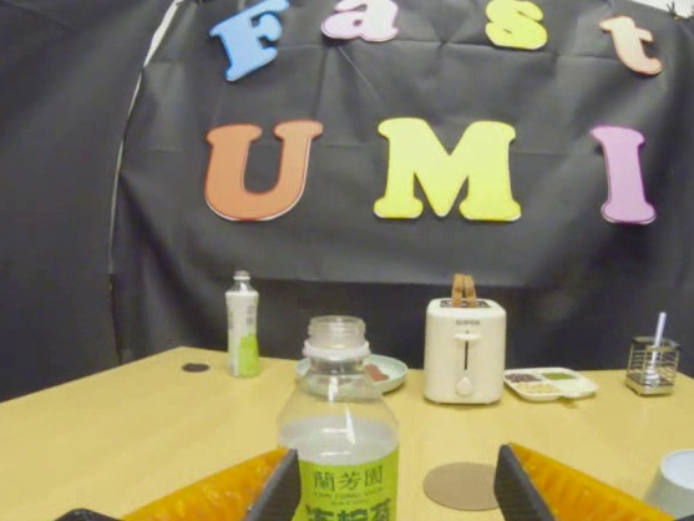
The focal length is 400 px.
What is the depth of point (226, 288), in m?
0.939
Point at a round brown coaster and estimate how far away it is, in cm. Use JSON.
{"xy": [459, 486], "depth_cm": 36.4}
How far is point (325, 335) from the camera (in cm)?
17.2
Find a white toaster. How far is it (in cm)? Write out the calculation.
Position in the image: (464, 333)
Opposite edges: (425, 350), (505, 350)
Size in the image = 505 - 425 = 80 px
Actual size ~ 12.7 cm
Distance from the camera = focal length * actual size / size in the image = 400 * 12.7 / 80 = 63.5 cm
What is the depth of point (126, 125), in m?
0.867
